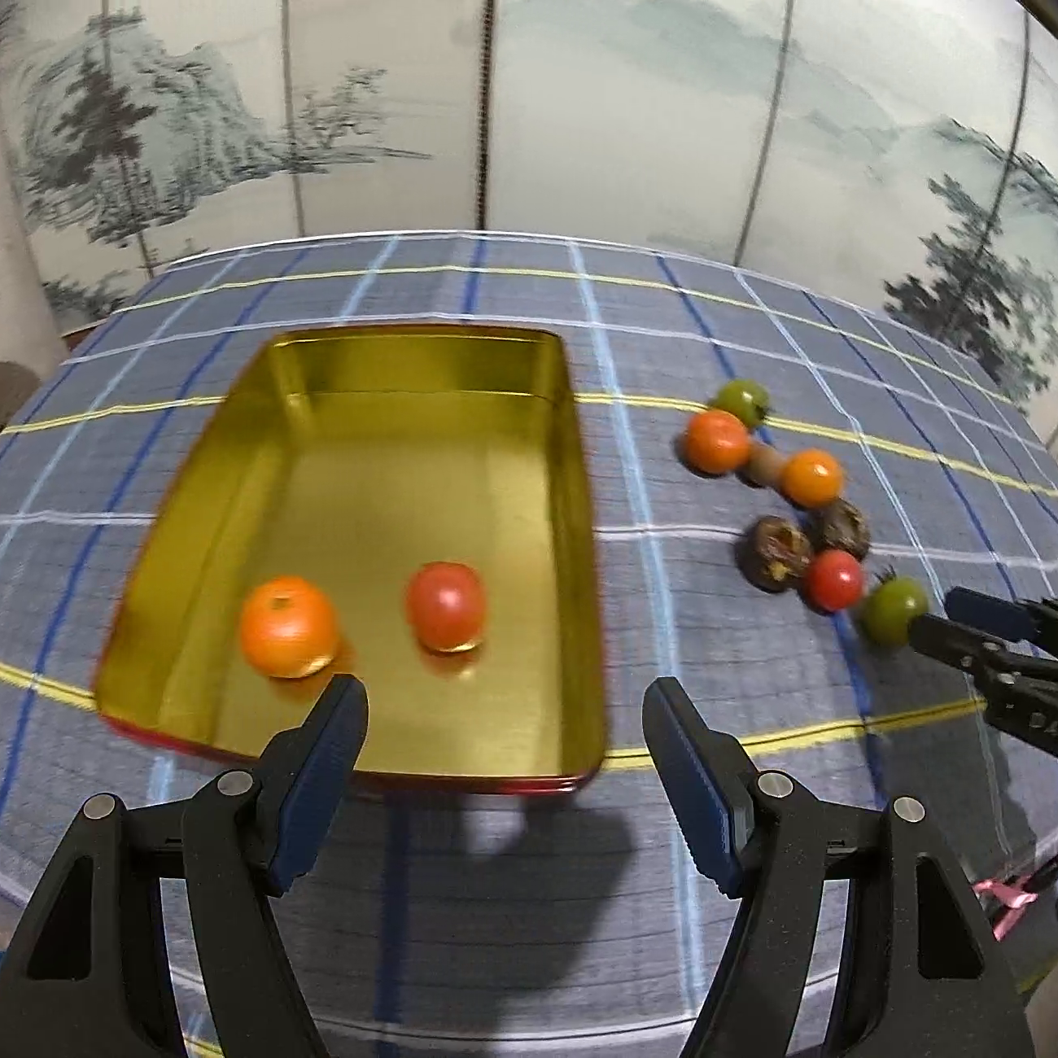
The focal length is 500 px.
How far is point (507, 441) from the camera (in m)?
0.276
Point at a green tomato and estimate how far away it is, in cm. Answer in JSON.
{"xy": [894, 609], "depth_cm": 18.7}
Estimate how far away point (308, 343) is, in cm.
25.8
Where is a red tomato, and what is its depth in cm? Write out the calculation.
Location: (446, 605)
Opposite edges: (442, 562), (450, 654)
Size in pixels = √((450 − 442)² + (654 − 562)²) = 92 px
Real size ≈ 3.5 cm
Distance = focal length × real size ÷ size in pixels = 500 × 3.5 ÷ 92 = 19.0 cm
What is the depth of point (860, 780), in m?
0.162
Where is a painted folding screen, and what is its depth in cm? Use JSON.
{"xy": [583, 123], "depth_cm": 60.6}
